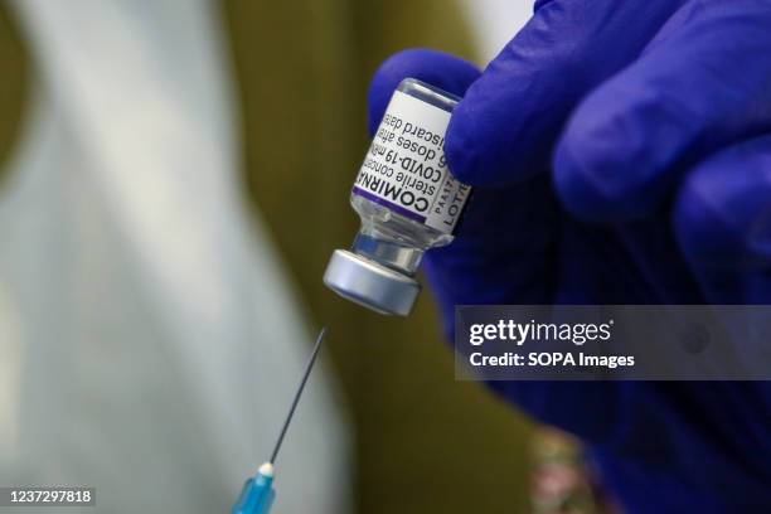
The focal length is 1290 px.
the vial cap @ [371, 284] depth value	196 mm
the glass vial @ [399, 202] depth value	189 mm
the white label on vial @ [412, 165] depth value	190 mm
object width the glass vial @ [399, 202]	16 mm
